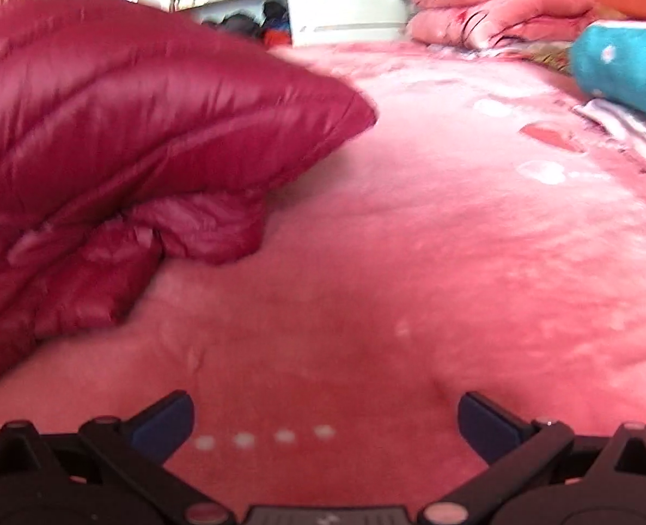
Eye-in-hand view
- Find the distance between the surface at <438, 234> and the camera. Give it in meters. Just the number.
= 0.252
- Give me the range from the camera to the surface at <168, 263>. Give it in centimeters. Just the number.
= 24.6
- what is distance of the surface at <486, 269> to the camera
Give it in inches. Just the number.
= 8.7
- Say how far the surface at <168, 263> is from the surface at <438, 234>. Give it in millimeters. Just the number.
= 172
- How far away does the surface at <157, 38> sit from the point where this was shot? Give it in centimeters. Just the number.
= 17.5
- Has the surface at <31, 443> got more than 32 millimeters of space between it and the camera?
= yes
